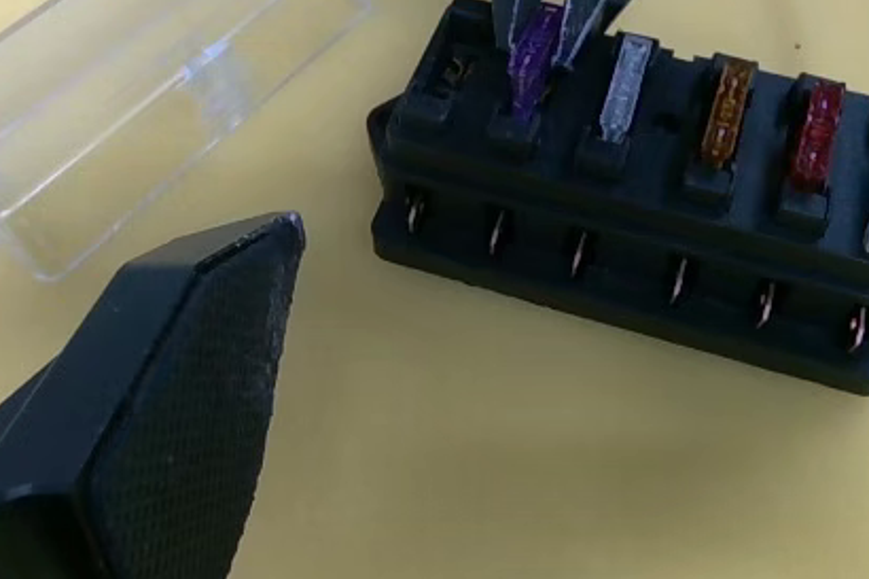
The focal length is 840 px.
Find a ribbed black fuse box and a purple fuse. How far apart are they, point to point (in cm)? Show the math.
Ribbed black fuse box: at (730, 261), depth ~ 13.6 cm
Purple fuse: at (533, 58), depth ~ 13.9 cm
Gap across the image ~ 4.6 cm
Depth gap = 13.9 - 13.6 = 0.3 cm
Total distance = sqrt(gap across the image**2 + depth gap**2) = sqrt(4.6**2 + 0.3**2) = 4.6 cm
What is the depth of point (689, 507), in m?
0.13
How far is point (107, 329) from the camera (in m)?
0.07
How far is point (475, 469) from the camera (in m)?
0.13
